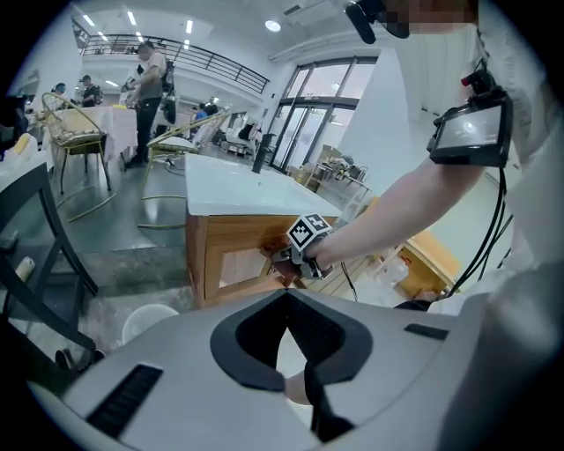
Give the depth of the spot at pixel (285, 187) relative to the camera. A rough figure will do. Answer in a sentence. The camera is 65 centimetres from the spot at pixel (285, 187).
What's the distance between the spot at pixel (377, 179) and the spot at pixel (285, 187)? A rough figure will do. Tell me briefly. Around 241 centimetres, point to point.
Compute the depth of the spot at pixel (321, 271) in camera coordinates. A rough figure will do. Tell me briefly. Roughly 33 centimetres.
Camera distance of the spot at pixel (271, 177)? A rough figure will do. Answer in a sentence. It's 66 centimetres away.
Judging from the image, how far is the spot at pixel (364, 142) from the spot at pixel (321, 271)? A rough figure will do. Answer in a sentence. I'd say 304 centimetres.
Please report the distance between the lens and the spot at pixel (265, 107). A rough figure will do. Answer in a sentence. It's 427 centimetres away.
